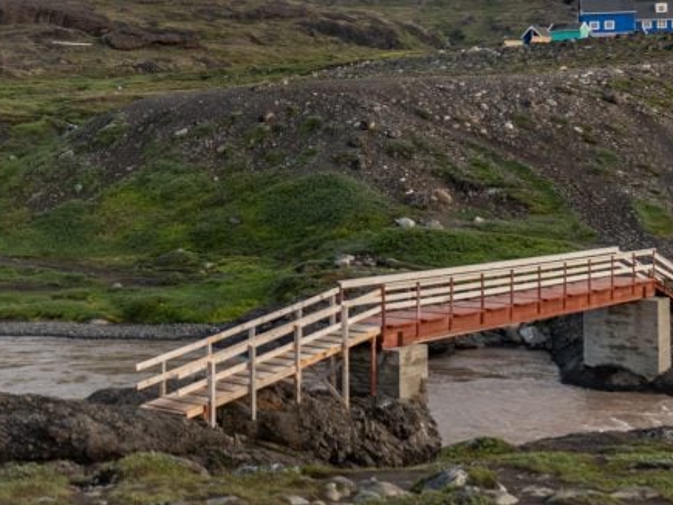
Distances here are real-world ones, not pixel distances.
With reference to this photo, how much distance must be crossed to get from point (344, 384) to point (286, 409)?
3666 millimetres

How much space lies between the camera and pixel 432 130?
220ft

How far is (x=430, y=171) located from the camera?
2460 inches

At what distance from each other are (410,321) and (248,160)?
3488 cm

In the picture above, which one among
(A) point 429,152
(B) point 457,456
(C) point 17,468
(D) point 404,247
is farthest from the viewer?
(A) point 429,152

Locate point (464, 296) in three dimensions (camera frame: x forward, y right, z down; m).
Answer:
(37.85, 4.44, 1.51)

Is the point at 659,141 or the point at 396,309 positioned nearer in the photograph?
the point at 396,309

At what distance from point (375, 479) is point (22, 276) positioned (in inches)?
1523

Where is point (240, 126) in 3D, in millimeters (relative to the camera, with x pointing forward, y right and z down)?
(68672, -6516, -8590)

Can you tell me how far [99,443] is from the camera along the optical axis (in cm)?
2244

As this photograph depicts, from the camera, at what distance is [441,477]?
20512mm

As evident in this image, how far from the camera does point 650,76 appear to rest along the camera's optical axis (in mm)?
79612

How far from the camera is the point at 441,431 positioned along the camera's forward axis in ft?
112

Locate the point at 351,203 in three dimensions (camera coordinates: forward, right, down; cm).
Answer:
(5809, 78, -279)

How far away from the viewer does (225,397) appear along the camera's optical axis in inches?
1015

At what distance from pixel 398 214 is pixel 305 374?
89.3ft

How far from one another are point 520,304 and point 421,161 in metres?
27.2

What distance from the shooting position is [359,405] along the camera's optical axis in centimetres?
2856

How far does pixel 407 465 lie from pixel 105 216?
40.0m

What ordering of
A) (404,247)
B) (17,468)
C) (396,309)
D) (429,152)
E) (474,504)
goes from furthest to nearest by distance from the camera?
(429,152), (404,247), (396,309), (17,468), (474,504)

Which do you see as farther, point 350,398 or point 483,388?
point 483,388

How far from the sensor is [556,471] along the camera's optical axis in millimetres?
23966

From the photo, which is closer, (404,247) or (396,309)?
(396,309)
